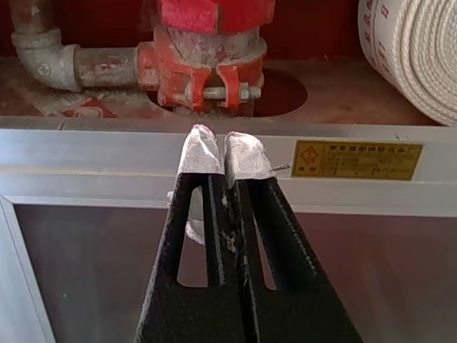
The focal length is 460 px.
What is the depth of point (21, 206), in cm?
40.0
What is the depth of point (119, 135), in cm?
35.2
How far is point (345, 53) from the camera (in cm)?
45.5
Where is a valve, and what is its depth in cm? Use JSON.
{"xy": [213, 11], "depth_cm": 33.1}
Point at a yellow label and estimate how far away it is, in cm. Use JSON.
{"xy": [356, 160], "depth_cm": 34.6}
